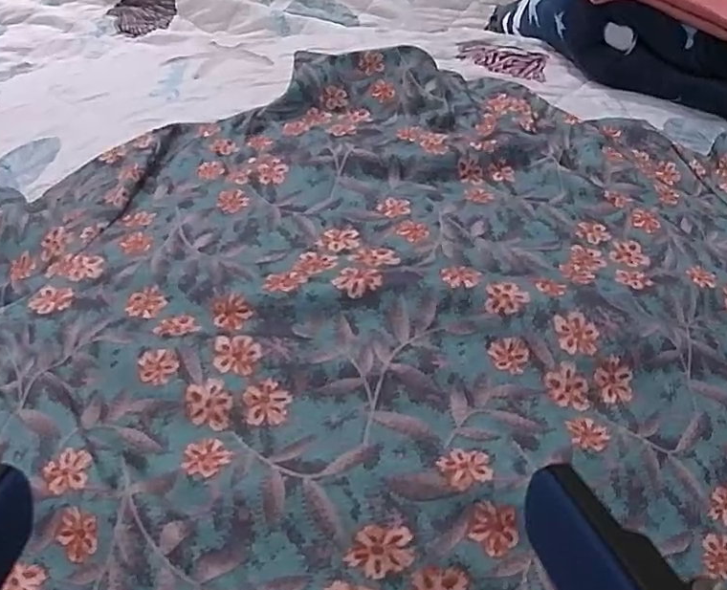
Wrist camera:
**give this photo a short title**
floral top laid out flat

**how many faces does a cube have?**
a cube has six faces.

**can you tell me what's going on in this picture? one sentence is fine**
a teal high-necked garment with orange flowers and greyish leaves is spread out on a light patterned quilted cover, with folded fabric at the top right and dark blue gripper tips at the bottom.

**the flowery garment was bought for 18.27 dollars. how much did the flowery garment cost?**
the flowery garment cost 18.27 dollars.

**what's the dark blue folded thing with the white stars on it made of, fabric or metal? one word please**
fabric

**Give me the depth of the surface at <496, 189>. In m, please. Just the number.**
0.334

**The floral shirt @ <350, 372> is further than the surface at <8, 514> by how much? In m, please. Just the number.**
0.139

